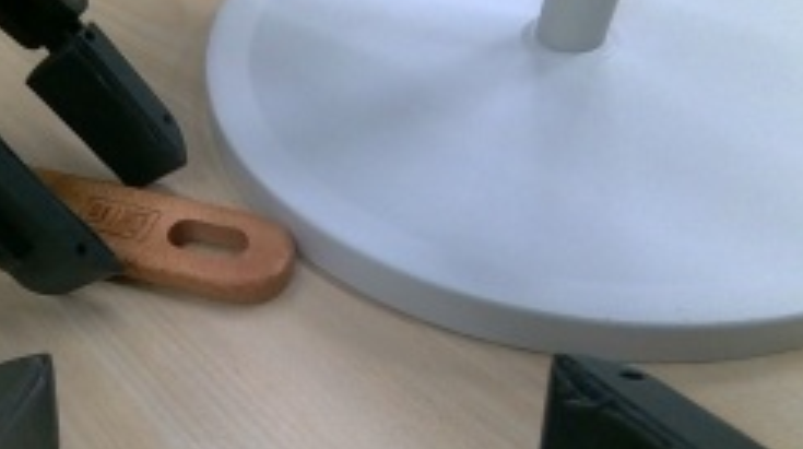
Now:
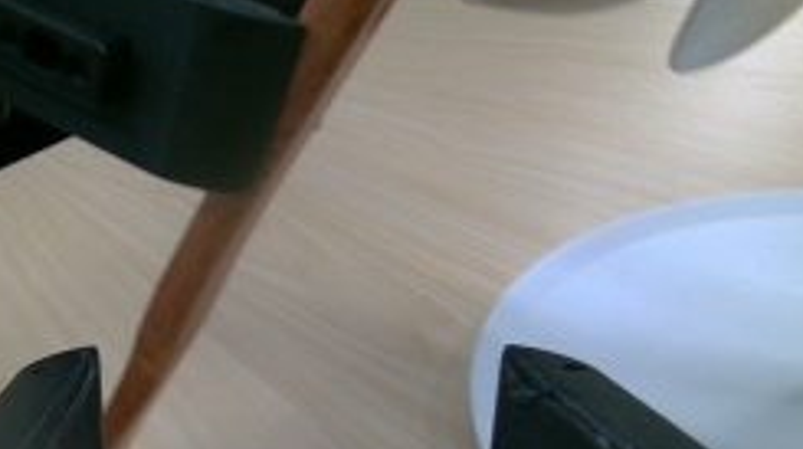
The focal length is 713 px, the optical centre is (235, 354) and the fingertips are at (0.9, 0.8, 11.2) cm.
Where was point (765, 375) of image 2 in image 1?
[487, 28]
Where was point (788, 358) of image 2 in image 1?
[504, 12]
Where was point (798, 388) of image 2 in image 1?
[513, 38]
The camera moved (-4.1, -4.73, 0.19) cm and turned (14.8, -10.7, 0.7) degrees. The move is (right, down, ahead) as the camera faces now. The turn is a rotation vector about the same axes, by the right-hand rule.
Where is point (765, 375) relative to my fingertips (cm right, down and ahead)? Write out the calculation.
In image 1: (487, 28)
Lens distortion: small
With the camera's turn undone = (487, 28) rotated by (-14.8, 10.7, -0.7) degrees = (618, 210)
Parallax in y = 210 - 375 = -165 px
Pixels from centre = 210 - 354 = -144 px
Depth = (focal length × move down - pixels from centre × move ahead) / parallax = (713 × (-4.73) - (-144) × 0.19) / (-165) = (-3372.49 - (-27.36)) / (-165) = -3345.13 / (-165) = 20.3 cm
Right of the camera ≈ 15.3 cm
Down from the camera ≈ 0.6 cm
From the fingertips = (right, down, depth) - fingertips = (15.3, 0.6, 20.3) - (0.9, 0.8, 11.2) = (14.4, -0.2, 9.1) cm
Is that point where the fingertips would close? no
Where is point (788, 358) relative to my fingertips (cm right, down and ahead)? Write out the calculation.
In image 1: (504, 12)
Lens distortion: small
With the camera's turn undone = (504, 12) rotated by (-14.8, 10.7, -0.7) degrees = (634, 194)
Parallax in y = 194 - 358 = -164 px
Pixels from centre = 194 - 354 = -160 px
Depth = (focal length × move down - pixels from centre × move ahead) / parallax = (713 × (-4.73) - (-160) × 0.19) / (-164) = (-3372.49 - (-30.4)) / (-164) = -3342.09 / (-164) = 20.4 cm
Right of the camera ≈ 16.0 cm
Down from the camera ≈ 0.1 cm
From the fingertips = (right, down, depth) - fingertips = (16.0, 0.1, 20.4) - (0.9, 0.8, 11.2) = (15.1, -0.7, 9.2) cm
Is that point where the fingertips would close? no
